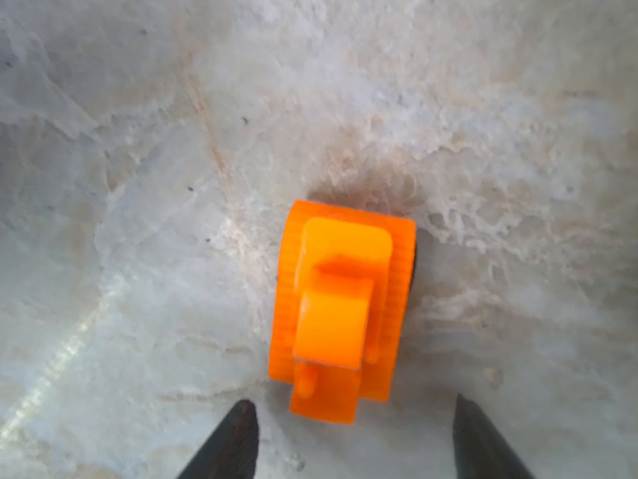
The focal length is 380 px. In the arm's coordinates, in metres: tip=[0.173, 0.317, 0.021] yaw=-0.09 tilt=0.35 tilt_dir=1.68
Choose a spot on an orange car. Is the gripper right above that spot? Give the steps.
Orange car: at (340, 306)
Where the gripper would land: (353, 397)
Gap right in the picture ≈ 0.000 m
Gap up in the picture ≈ 0.037 m
Picture right, in the arm's axes = (cos(yaw), sin(yaw)) = (cos(-0.09), sin(-0.09)) = (0.996, -0.090)
Picture up, in the arm's axes = (-sin(yaw), cos(yaw)) = (0.090, 0.996)
Move = gap right * picture right + gap up * picture up = 0.000 * (0.996, -0.090) + 0.037 * (0.090, 0.996) = (0.003, 0.037) m
Goal = tip + move = (0.173, 0.317) + (0.003, 0.037) = (0.176, 0.354) m
Length of the move = sqrt(0.003^2 + 0.037^2) = 0.037 m
Lined up (within 0.02 m)? 0.037 >= 0.02, so no
